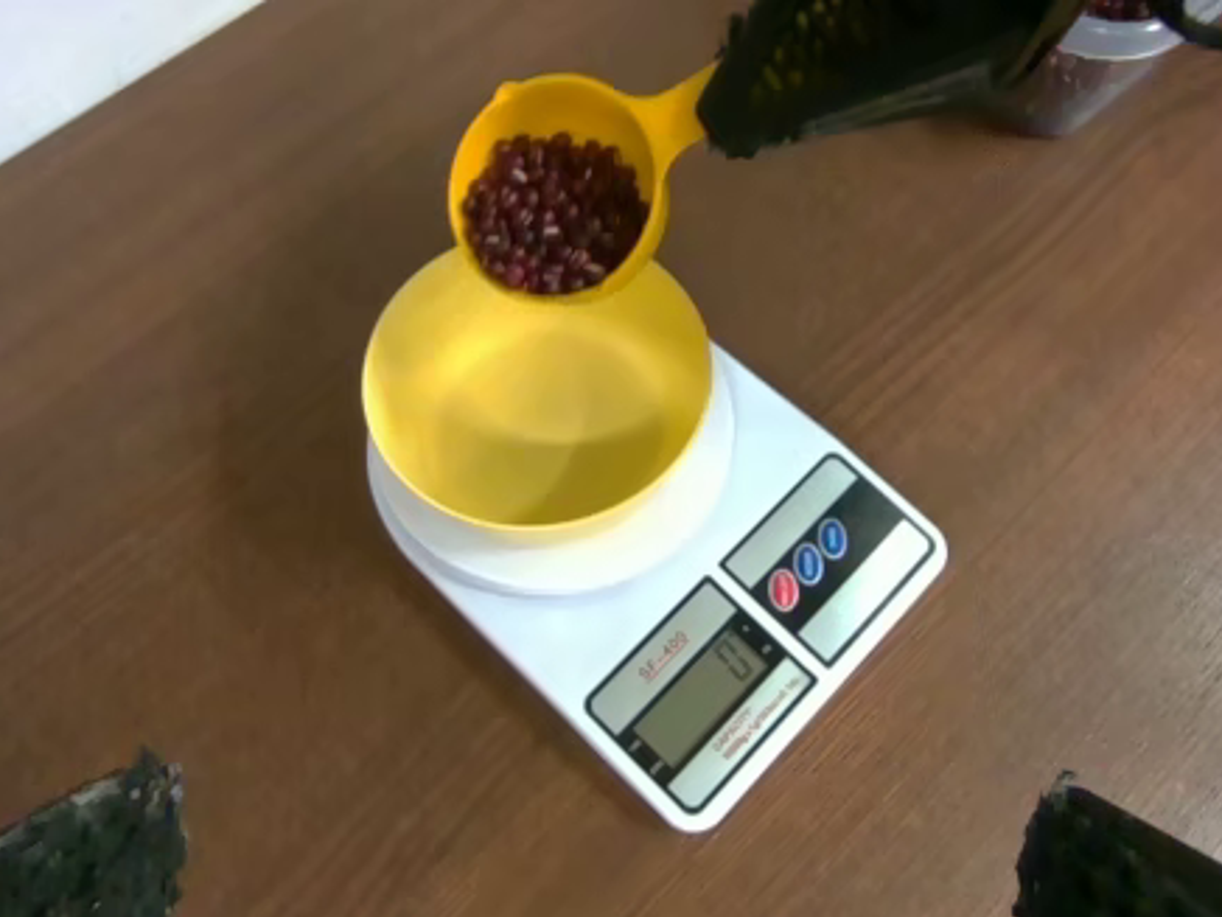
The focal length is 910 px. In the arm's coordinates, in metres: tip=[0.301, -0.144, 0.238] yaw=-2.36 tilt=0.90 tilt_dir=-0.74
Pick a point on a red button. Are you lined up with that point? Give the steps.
Red button: at (786, 590)
Where the gripper would land if lowered vertically: (652, 903)
Offset right in the picture ≈ 0.052 m
Offset up in the picture ≈ 0.109 m
Picture right, in the arm's axes = (cos(yaw), sin(yaw)) = (cos(-2.36), sin(-2.36)) = (-0.710, -0.704)
Picture up, in the arm's axes = (-sin(yaw), cos(yaw)) = (0.704, -0.710)
Move = offset right · picture right + offset up · picture up = 0.052 · (-0.710, -0.704) + 0.109 · (0.704, -0.710) = (0.040, -0.114) m
Goal = tip + move = (0.301, -0.144) + (0.040, -0.114) = (0.341, -0.258) m
Distance to move = √(0.040² + (-0.114)²) = 0.121 m
Lined up (within 0.02 m)? 0.121 ≥ 0.02, so no
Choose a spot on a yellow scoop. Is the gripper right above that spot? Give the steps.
Yellow scoop: at (553, 102)
Where the gripper would land if lowered vertically: (652, 903)
Offset right in the picture ≈ -0.024 m
Offset up in the picture ≈ 0.206 m
Picture right, in the arm's axes = (cos(yaw), sin(yaw)) = (cos(-2.36), sin(-2.36)) = (-0.710, -0.704)
Picture up, in the arm's axes = (-sin(yaw), cos(yaw)) = (0.704, -0.710)
Move = offset right · picture right + offset up · picture up = -0.024 · (-0.710, -0.704) + 0.206 · (0.704, -0.710) = (0.162, -0.129) m
Goal = tip + move = (0.301, -0.144) + (0.162, -0.129) = (0.463, -0.273) m
Distance to move = √(0.162² + (-0.129)²) = 0.207 m
Lined up (within 0.02 m)? 0.207 ≥ 0.02, so no
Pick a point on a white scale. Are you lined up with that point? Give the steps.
White scale: at (690, 621)
Where the gripper would land if lowered vertically: (652, 903)
Offset right in the picture ≈ 0.015 m
Offset up in the picture ≈ 0.096 m
Picture right, in the arm's axes = (cos(yaw), sin(yaw)) = (cos(-2.36), sin(-2.36)) = (-0.710, -0.704)
Picture up, in the arm's axes = (-sin(yaw), cos(yaw)) = (0.704, -0.710)
Move = offset right · picture right + offset up · picture up = 0.015 · (-0.710, -0.704) + 0.096 · (0.704, -0.710) = (0.057, -0.079) m
Goal = tip + move = (0.301, -0.144) + (0.057, -0.079) = (0.358, -0.223) m
Distance to move = √(0.057² + (-0.079)²) = 0.097 m
Lined up (within 0.02 m)? 0.097 ≥ 0.02, so no
